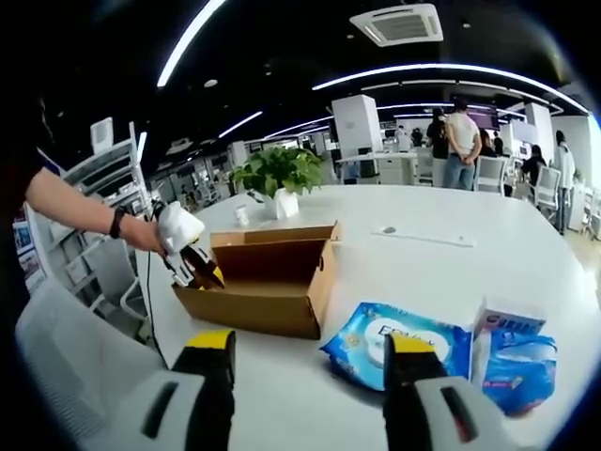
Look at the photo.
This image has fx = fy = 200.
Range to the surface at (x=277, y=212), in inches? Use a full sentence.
From where the picture was taken, the surface at (x=277, y=212) is about 31.6 in away.
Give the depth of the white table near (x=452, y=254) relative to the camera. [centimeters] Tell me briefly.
The depth of the white table near (x=452, y=254) is 36.7 cm.
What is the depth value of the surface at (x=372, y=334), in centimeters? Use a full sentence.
The surface at (x=372, y=334) has a depth from the camera of 21.4 cm.
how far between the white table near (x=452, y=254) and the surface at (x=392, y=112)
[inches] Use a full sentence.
The white table near (x=452, y=254) and the surface at (x=392, y=112) sit about 259.4 in from each other.
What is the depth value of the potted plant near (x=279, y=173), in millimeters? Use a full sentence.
The camera is separated from the potted plant near (x=279, y=173) by 693 mm.
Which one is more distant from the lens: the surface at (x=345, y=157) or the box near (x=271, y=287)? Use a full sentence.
Between the surface at (x=345, y=157) and the box near (x=271, y=287), the one lying at greater depth is the surface at (x=345, y=157).
